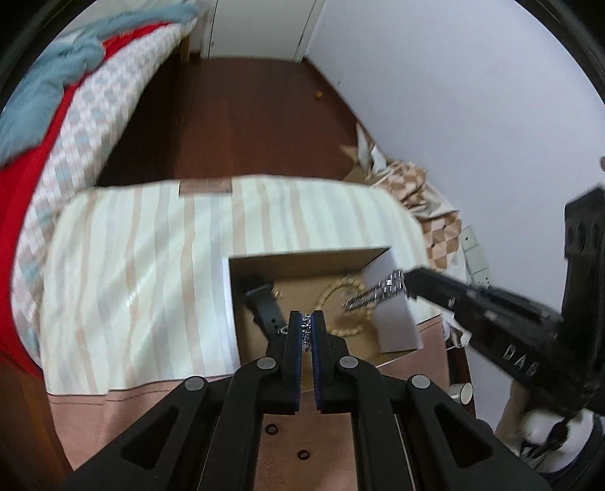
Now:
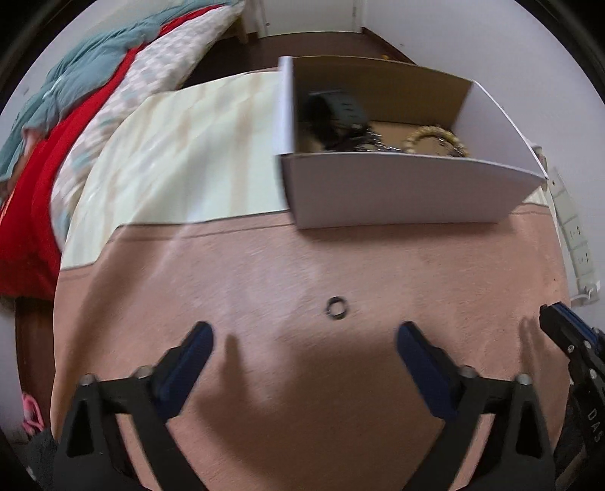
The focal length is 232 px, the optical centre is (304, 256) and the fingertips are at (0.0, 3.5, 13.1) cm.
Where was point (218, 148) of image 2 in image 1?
[172, 322]
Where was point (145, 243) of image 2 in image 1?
[138, 398]
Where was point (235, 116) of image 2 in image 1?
[179, 282]
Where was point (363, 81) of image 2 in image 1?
[285, 260]
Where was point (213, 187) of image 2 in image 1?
[176, 359]
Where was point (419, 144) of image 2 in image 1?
[329, 298]
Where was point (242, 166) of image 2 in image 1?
[193, 338]
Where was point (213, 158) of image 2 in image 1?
[170, 331]
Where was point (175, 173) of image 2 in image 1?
[145, 347]
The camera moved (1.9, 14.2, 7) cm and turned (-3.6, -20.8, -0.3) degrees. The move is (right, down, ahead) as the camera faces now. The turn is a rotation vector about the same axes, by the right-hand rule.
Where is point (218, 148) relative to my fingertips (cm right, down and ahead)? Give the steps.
Same point in image 1: (172, 322)
Lens distortion: too large to triangulate
Depth by eye ≈ 17.1 cm
Right of the camera ≈ -7.2 cm
Down from the camera ≈ -9.1 cm
From the fingertips = (right, down, depth) - fingertips = (-7.2, -9.1, 17.1) - (0.0, 3.5, 13.1) = (-7.2, -12.6, 4.0) cm
Between the fingers? no
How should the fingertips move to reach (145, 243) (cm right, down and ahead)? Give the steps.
Same point in image 1: (138, 398)
Lens distortion: too large to triangulate
Depth by eye ≈ 14.5 cm
Right of the camera ≈ -11.9 cm
Down from the camera ≈ -0.9 cm
From the fingertips = (right, down, depth) - fingertips = (-11.9, -0.9, 14.5) - (0.0, 3.5, 13.1) = (-11.9, -4.4, 1.4) cm
Between the fingers? no
